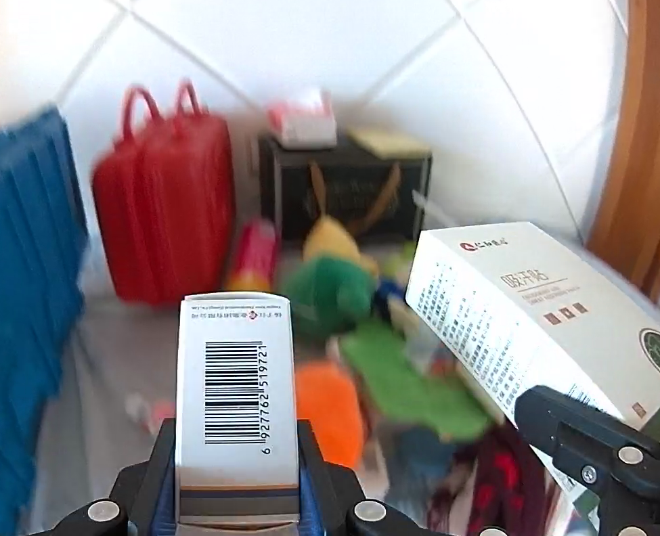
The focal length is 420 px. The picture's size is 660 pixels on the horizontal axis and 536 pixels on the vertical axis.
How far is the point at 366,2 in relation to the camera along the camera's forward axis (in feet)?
2.073

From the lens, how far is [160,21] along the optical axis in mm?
577

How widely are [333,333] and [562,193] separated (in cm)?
79.2

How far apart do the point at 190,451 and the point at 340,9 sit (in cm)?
74.2

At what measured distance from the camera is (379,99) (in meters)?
0.735

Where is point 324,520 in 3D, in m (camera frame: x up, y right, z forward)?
(-0.048, 0.001, 0.069)

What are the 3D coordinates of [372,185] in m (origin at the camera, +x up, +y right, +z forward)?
(0.133, 0.072, 0.667)

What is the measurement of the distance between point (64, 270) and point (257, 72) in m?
0.479

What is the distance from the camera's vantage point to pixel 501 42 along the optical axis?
70.5 centimetres

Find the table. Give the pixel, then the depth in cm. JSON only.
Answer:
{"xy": [84, 443], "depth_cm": 34.4}

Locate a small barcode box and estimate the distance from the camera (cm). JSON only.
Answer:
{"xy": [234, 396], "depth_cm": 9.3}

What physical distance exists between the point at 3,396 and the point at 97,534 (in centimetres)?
25.4

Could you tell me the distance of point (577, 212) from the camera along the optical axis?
965 millimetres

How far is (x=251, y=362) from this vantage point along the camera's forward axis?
0.099 meters

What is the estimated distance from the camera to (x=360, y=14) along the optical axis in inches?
25.32

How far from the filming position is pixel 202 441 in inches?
3.39

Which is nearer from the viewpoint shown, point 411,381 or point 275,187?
point 411,381

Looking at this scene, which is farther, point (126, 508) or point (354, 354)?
point (354, 354)
